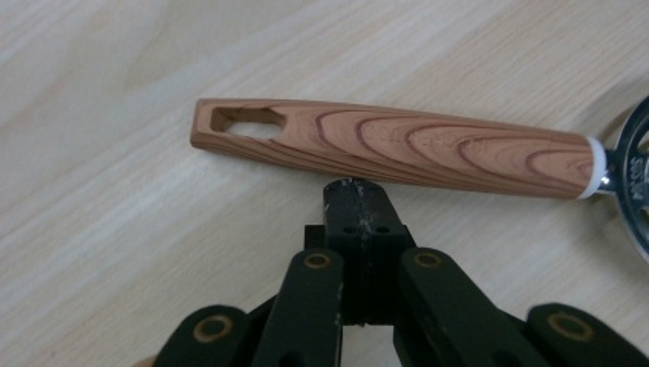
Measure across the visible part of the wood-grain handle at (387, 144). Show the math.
Physical span ≈ 14.1 cm
Edges: (193, 121), (603, 170)
Apparent span = √((603 - 193)² + (170 - 121)²) = 413 px
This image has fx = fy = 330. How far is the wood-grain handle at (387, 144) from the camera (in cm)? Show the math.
Depth = focal length · physical span / apparent span = 330 · 14.1 / 413 = 11.3 cm
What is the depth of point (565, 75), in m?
0.124
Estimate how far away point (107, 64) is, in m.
0.113
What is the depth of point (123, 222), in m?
0.113
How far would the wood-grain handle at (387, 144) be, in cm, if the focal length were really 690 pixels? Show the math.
Depth = focal length · physical span / apparent span = 690 · 14.1 / 413 = 23.6 cm
